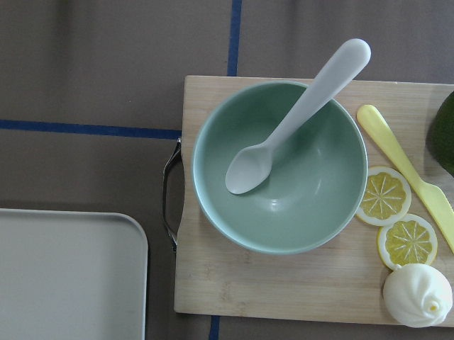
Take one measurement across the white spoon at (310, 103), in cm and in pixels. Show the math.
True size ≈ 16.0 cm
Endpoints: (228, 190), (367, 45)
Size in the image = √((367 − 228)² + (190 − 45)²) = 201 px
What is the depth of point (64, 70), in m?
0.351
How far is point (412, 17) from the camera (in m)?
0.341
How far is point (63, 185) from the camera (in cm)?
34.9
